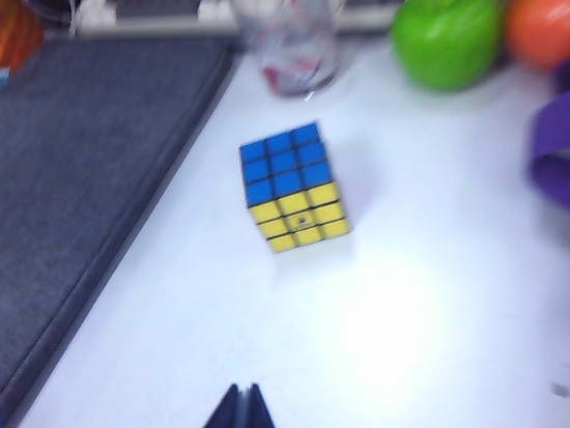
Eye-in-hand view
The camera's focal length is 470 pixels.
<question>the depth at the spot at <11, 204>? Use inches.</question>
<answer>16.3 inches</answer>
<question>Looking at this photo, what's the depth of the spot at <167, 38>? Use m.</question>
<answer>0.505 metres</answer>
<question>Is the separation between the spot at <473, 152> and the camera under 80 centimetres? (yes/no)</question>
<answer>yes</answer>
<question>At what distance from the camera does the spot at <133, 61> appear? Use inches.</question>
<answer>19.6 inches</answer>
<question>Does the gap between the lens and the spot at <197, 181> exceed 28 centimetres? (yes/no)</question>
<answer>yes</answer>
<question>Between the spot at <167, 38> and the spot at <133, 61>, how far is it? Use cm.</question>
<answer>4.4 centimetres</answer>
